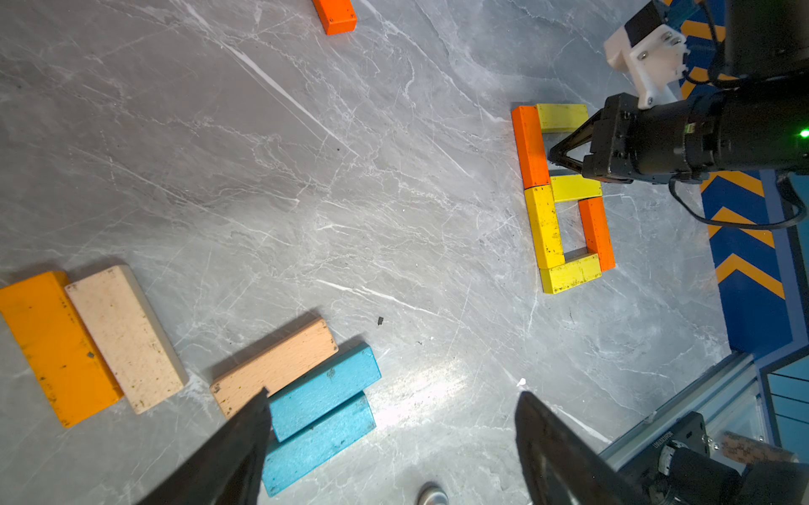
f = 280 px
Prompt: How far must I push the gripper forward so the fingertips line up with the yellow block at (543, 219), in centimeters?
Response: 24.6 cm or so.

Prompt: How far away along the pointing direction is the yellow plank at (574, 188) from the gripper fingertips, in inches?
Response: 11.2 in forward.

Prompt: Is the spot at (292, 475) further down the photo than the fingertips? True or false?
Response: True.

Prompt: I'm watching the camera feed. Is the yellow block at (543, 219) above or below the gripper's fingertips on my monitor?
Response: In the picture, the yellow block at (543, 219) is above the gripper's fingertips.

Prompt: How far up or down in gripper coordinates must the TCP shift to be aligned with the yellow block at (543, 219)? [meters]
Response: Shift 0.033 m down.

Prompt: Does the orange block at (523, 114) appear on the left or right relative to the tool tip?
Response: I'd say right.

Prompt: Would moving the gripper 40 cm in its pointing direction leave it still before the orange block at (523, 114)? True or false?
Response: False.

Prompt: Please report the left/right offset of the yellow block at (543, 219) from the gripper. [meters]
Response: That's 0.173 m to the right.

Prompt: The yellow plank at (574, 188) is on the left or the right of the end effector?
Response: Right, no doubt.

